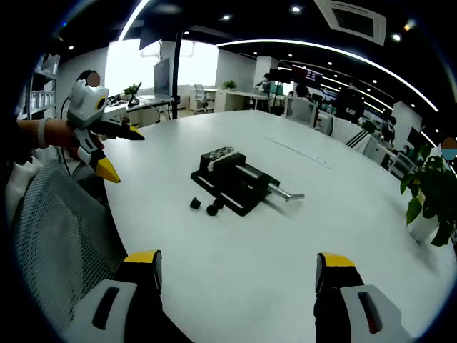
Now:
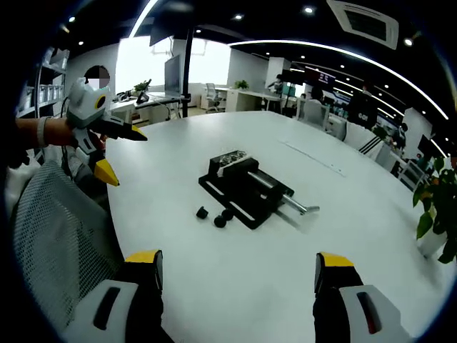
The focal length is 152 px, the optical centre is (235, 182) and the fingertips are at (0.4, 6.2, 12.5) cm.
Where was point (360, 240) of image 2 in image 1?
[348, 226]
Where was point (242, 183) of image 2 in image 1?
[231, 176]
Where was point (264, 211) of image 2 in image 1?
[252, 200]
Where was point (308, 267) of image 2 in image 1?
[296, 250]
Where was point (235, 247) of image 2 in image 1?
[226, 233]
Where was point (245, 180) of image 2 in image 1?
[233, 173]
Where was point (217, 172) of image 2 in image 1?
[207, 167]
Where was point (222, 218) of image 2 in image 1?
[214, 207]
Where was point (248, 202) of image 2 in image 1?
[237, 192]
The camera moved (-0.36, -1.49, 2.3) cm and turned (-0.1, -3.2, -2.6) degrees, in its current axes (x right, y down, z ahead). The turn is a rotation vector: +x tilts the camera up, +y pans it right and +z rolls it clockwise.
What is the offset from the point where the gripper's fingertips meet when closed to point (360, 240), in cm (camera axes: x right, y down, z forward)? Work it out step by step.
In image 1: (348, 226)
Lens distortion: too large to triangulate
Depth by eye ~ 21.3 cm
Right of the camera ~ 25.2 cm
Down from the camera ~ 11.7 cm
Offset = (right, down, depth) - fingertips = (25.2, 11.7, 21.3) - (0.4, 6.2, 12.5) = (24.8, 5.5, 8.8) cm
Is that point where the fingertips would close? no
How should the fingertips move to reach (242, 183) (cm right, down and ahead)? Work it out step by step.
In image 1: (231, 176)
Lens distortion: small
Corrected for the turn = (231, 176) rotated by (0.1, 3.2, 2.6) degrees = (240, 176)
Disparity in y = 176 - 183 = -7 px, too small to triangulate
Depth by eye ~ 27.5 cm
Right of the camera = (x - centre x) * depth / focal length = (242 - 235) * 27.5 / 152 = 1.3 cm
Down from the camera = (y - centre y) * depth / focal length = (183 - 182) * 27.5 / 152 = 0.2 cm
Offset = (right, down, depth) - fingertips = (1.3, 0.2, 27.5) - (0.4, 6.2, 12.5) = (0.9, -6.0, 15.0) cm
Is that point where the fingertips would close? no
